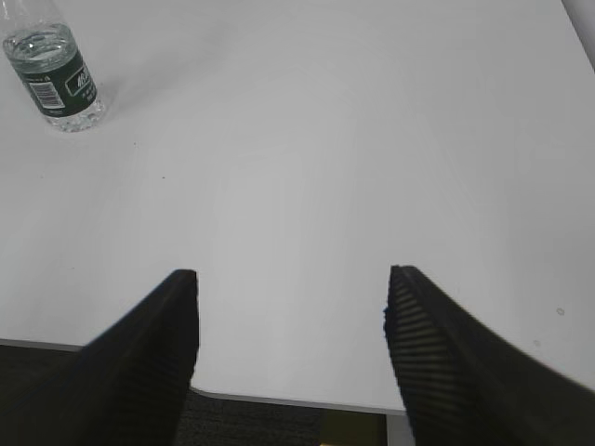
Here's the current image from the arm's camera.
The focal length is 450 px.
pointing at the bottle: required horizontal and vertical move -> left: 20.6 cm; up: 3.5 cm
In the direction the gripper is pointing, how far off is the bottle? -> 31.0 cm
